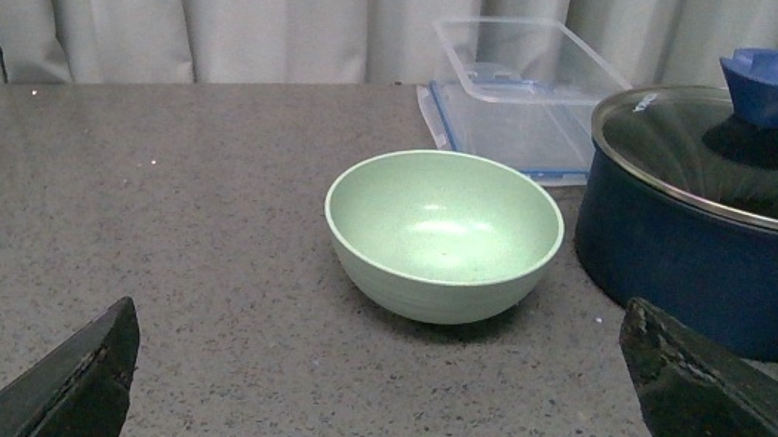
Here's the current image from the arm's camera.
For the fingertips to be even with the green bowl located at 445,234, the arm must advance 25.4 centimeters.
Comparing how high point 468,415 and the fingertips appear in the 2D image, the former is lower.
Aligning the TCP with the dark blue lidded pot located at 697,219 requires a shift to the right.
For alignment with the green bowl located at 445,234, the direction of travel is right.
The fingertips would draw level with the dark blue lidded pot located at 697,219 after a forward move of 17.4 centimeters.
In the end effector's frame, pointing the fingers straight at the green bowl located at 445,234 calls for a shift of 7.7 centimeters to the right and 16.3 centimeters down.
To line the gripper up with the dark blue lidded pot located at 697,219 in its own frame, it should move 18.5 centimeters to the right and 9.8 centimeters down.
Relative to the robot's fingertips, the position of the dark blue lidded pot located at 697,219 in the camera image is higher.
